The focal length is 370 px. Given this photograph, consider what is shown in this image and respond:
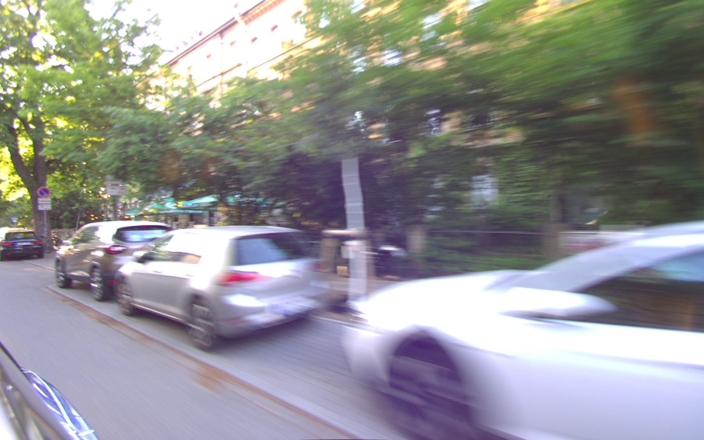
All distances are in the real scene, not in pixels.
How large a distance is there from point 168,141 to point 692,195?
1267cm

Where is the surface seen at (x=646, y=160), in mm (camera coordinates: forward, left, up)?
(5740, -4712, 896)

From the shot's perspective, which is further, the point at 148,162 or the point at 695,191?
the point at 148,162

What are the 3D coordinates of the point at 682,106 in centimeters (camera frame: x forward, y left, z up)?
(582, -534, 174)

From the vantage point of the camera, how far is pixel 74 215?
33.1 metres

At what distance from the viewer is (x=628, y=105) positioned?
5598mm

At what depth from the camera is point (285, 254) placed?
14.8 feet

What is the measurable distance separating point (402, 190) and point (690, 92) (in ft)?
17.3

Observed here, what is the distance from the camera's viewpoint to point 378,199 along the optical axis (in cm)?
948

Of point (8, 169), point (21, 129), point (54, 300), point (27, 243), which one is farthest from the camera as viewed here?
point (8, 169)

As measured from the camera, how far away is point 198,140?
1124 centimetres

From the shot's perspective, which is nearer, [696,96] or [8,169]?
[696,96]

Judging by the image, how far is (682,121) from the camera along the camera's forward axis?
21.7 ft

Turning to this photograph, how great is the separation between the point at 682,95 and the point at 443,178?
15.5ft

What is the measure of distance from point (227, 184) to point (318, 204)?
384 centimetres

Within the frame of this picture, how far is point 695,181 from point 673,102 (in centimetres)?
128

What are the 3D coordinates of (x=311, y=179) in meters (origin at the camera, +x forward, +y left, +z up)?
(9.98, 0.97, 1.04)

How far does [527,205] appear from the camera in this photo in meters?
13.1

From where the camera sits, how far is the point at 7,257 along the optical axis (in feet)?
56.4

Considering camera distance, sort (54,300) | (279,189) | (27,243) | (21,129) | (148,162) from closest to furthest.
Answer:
(54,300) → (279,189) → (148,162) → (27,243) → (21,129)

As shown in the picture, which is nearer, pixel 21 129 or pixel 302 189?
pixel 302 189

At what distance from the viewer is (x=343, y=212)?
10528mm

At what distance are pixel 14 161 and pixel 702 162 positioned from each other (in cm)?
2832
